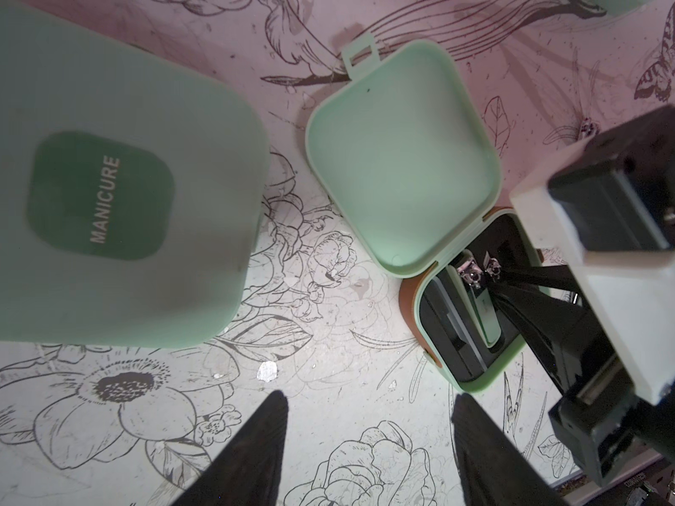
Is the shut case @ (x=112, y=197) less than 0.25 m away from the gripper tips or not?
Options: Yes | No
Yes
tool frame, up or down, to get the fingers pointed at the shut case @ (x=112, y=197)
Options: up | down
up
